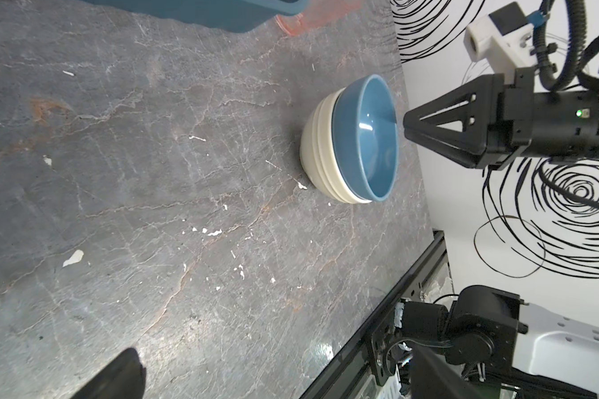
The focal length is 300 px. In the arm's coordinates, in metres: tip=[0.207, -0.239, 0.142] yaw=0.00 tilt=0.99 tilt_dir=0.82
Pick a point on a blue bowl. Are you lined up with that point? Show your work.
Blue bowl: pixel (374, 153)
Spot straight below the gripper: (115, 310)
Error right in the picture ≈ 0.245 m
Error up in the picture ≈ 0.138 m
Picture right, in the arm's axes = (cos(yaw), sin(yaw)) = (cos(0.00), sin(0.00)) = (1.000, 0.000)
Picture up, in the arm's axes = (-sin(yaw), cos(yaw)) = (0.000, 1.000)
Move = error right × picture right + error up × picture up = 0.245 × (1.000, 0.000) + 0.138 × (0.000, 1.000) = (0.245, 0.138) m
Target = tip + move = (0.207, -0.239) + (0.245, 0.138) = (0.452, -0.101) m
Distance to move = √(0.245² + 0.138²) = 0.281 m
Lined up (within 0.02 m)? 0.281 ≥ 0.02, so no
